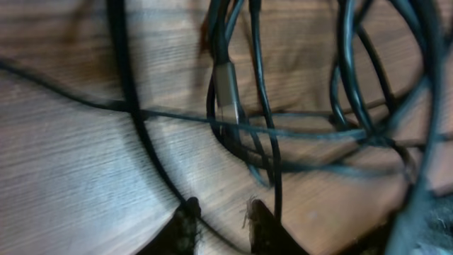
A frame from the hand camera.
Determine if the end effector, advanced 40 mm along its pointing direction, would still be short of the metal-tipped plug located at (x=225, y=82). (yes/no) yes
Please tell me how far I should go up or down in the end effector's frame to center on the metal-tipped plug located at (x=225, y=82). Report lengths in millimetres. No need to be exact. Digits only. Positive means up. 36
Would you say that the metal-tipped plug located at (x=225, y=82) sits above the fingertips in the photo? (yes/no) yes
